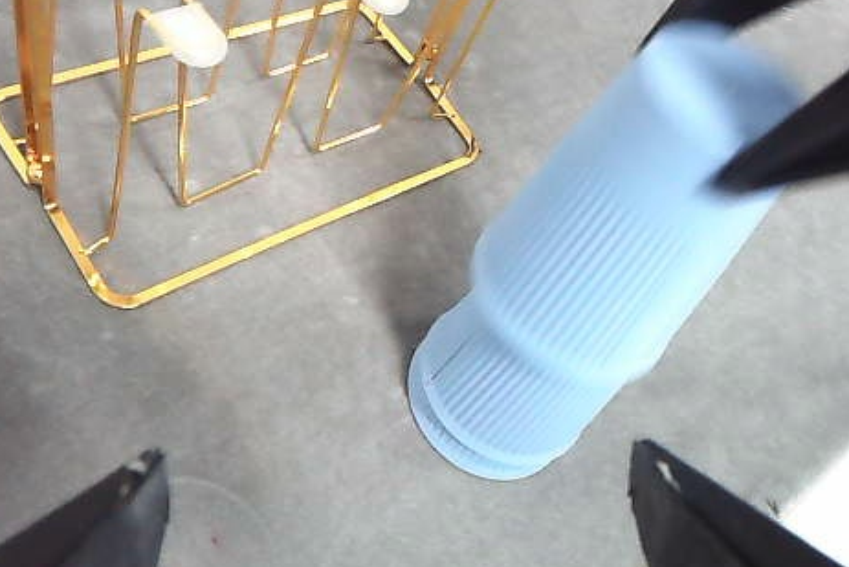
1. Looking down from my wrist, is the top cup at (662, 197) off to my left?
no
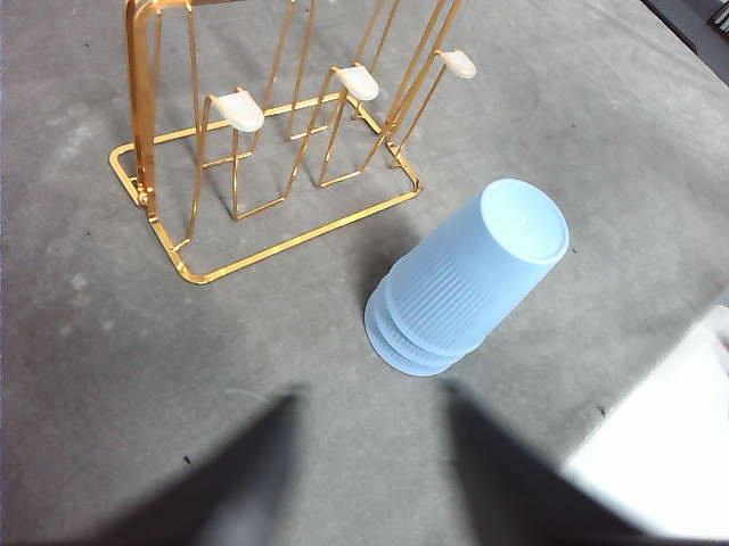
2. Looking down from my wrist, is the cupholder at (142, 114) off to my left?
yes
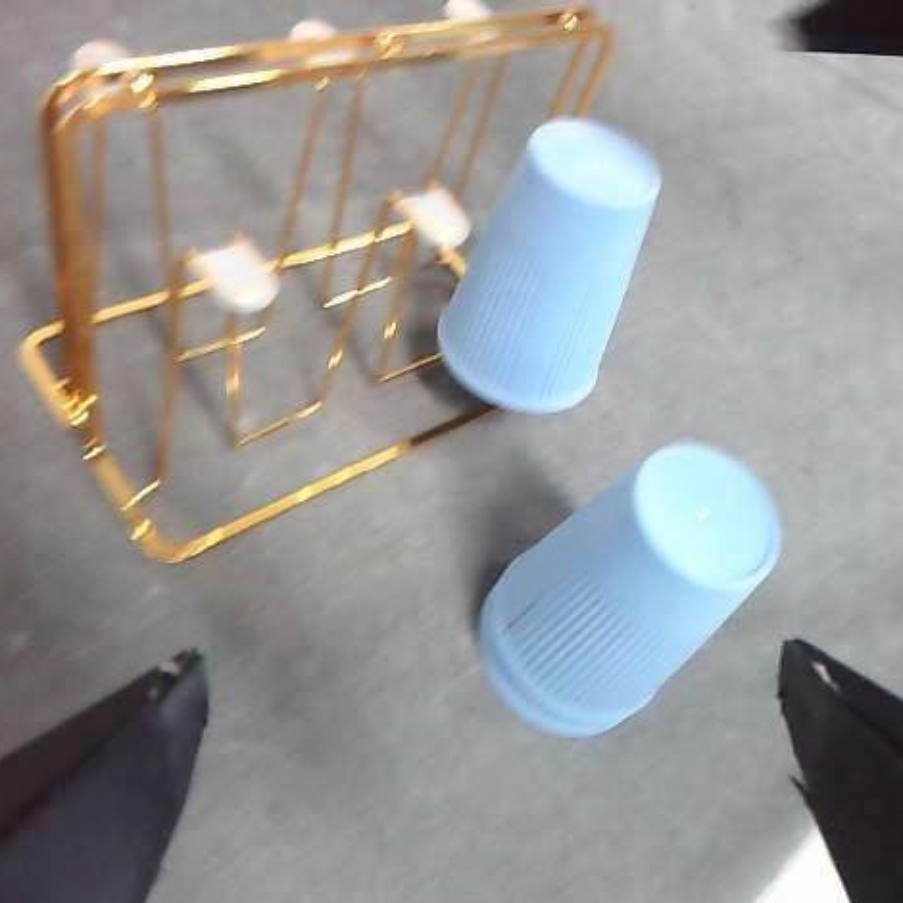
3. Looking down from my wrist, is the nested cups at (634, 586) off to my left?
no
